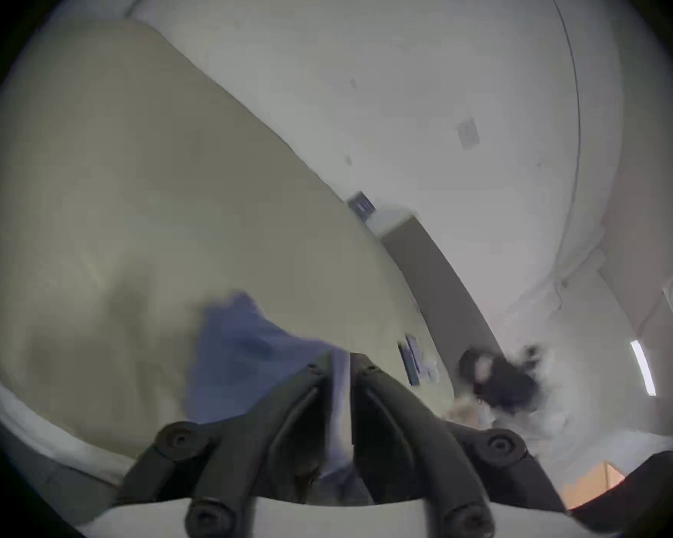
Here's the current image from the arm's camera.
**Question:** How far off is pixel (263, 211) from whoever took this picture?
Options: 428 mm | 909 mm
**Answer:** 428 mm

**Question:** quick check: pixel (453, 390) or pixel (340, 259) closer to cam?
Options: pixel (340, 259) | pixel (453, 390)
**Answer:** pixel (340, 259)

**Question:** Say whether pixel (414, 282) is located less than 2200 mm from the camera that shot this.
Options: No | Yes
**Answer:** Yes

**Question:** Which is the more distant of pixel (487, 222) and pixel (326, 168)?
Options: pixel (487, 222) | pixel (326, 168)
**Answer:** pixel (487, 222)

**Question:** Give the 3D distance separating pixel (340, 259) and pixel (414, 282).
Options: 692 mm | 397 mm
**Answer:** 692 mm

